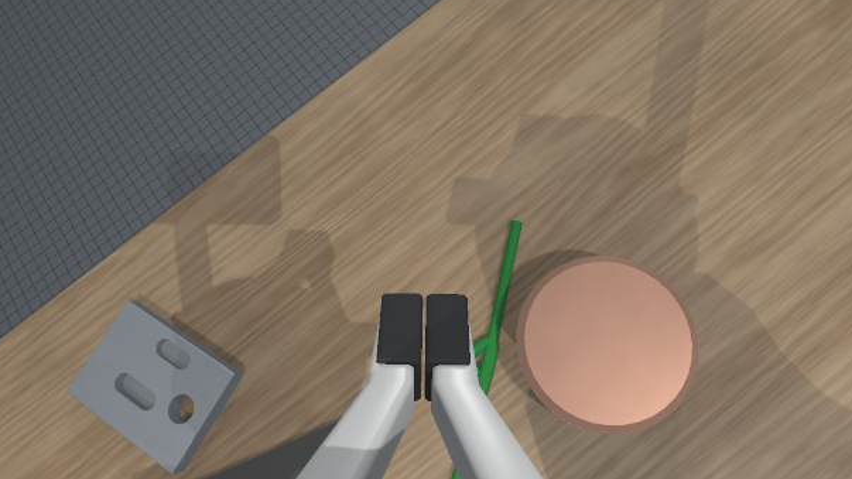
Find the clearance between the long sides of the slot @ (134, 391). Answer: Approximately 1cm.
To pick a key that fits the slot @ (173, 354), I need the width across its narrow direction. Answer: Approximately 1cm.
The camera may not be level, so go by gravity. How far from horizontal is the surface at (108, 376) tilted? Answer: Approximately 2°.
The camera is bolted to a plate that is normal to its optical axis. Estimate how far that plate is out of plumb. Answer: Approximately 72°.
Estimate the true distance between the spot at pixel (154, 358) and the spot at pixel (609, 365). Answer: Approximately 25cm.
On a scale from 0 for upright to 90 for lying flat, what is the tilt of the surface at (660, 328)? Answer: Approximately 90°.
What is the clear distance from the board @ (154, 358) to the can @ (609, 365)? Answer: Approximately 16cm.
